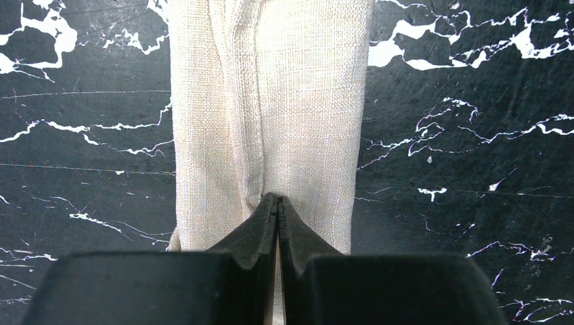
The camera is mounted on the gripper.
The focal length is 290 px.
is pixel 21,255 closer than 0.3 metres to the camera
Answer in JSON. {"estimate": true}
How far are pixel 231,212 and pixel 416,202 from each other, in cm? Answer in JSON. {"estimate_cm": 10.1}
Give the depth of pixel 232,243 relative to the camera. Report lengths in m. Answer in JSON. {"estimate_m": 0.084}
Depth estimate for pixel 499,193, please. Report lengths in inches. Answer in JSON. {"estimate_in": 6.4}
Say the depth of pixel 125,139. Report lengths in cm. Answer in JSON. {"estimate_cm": 14.2}
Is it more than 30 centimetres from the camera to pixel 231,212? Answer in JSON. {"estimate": false}
